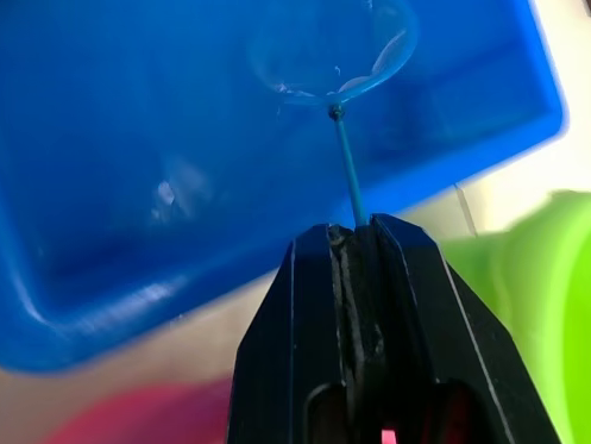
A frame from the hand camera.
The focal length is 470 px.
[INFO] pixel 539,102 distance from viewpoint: 17.0 cm.
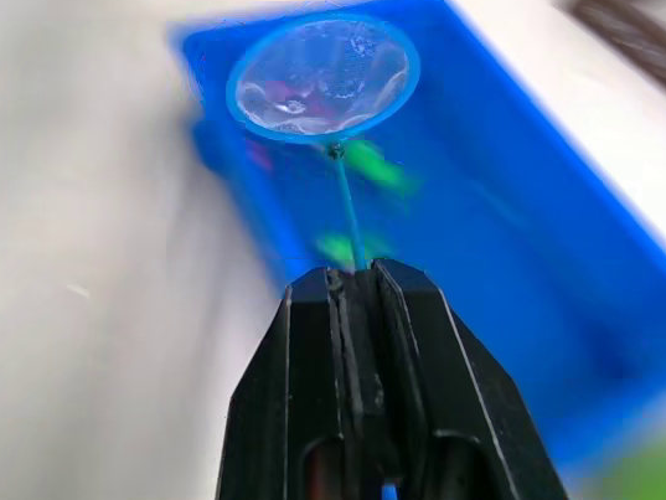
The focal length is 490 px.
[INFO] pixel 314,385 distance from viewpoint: 6.1 cm.
